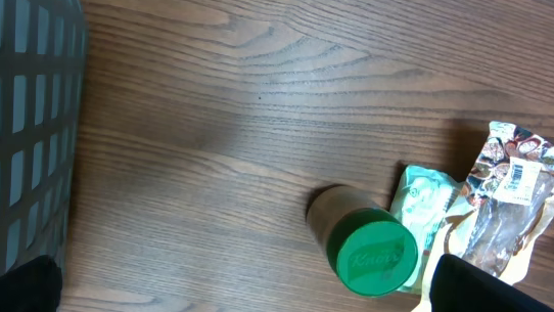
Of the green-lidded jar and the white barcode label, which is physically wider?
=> the green-lidded jar
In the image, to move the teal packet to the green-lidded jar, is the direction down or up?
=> down
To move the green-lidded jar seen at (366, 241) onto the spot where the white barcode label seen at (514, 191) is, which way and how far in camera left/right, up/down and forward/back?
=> 150 mm right, then 33 mm up, then 43 mm forward
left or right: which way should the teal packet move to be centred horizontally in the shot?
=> left
